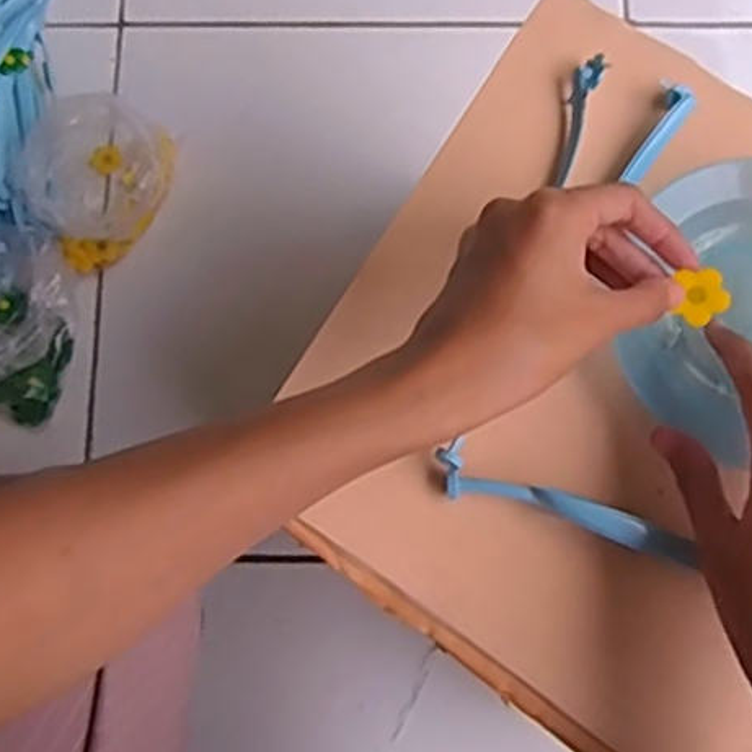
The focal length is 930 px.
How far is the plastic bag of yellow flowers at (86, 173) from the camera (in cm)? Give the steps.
Edge pixels: (162, 127), (68, 266)
Physical span ≈ 11.9 cm
Span in the image = √((162 - 68)² + (266 - 127)²) = 168 px
Depth = focal length · physical span / span in the image = 930 · 11.9 / 168 = 65.9 cm
